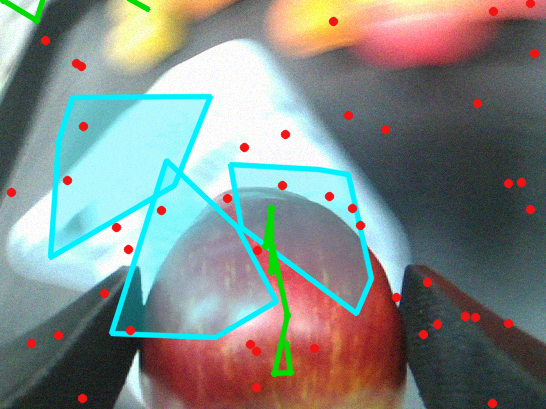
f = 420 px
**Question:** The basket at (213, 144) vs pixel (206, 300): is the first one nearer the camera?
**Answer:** No

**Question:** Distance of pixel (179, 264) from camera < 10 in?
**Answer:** Yes

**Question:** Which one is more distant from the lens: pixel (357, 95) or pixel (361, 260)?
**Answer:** pixel (357, 95)

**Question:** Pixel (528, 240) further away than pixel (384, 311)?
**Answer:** Yes

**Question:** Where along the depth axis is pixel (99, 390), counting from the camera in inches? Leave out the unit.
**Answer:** 3.6

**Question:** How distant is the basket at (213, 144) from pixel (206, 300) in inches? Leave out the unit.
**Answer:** 9.3

